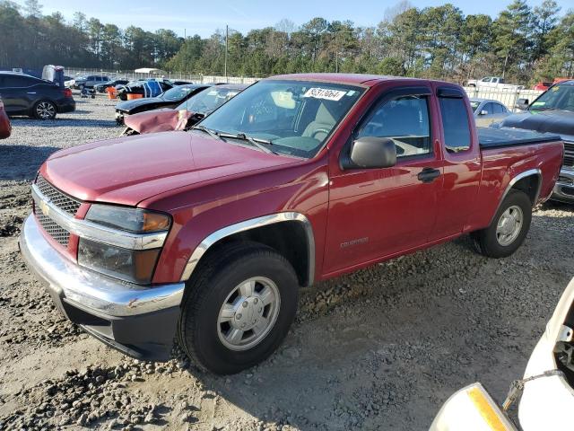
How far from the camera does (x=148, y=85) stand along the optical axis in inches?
882

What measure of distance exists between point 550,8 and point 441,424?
8267 cm

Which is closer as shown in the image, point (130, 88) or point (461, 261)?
point (461, 261)

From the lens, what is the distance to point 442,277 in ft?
15.7

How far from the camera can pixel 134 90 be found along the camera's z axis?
23875 mm

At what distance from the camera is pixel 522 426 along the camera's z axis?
1.58 metres

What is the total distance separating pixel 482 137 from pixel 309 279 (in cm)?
309

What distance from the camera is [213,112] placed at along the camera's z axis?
4332mm

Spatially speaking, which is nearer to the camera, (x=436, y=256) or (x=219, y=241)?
(x=219, y=241)

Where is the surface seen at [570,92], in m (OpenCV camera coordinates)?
(5.41, -2.35, 8.99)

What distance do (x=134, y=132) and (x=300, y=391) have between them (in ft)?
21.8

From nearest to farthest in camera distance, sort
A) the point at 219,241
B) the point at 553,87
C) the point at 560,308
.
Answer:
1. the point at 560,308
2. the point at 219,241
3. the point at 553,87

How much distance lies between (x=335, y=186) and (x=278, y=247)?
59 centimetres

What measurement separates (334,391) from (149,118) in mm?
6338

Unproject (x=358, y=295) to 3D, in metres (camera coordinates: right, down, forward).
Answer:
(0.64, 0.73, 4.27)

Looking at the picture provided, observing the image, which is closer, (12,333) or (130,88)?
(12,333)

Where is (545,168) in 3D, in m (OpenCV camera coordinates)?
(2.97, -0.54, 5.42)

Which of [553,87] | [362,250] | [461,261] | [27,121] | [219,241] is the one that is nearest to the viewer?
[219,241]

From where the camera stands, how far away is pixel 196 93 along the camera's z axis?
11352 millimetres

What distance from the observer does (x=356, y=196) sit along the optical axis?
132 inches

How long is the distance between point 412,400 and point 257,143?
2.04 m

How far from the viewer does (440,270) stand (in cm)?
492

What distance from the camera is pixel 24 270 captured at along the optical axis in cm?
432
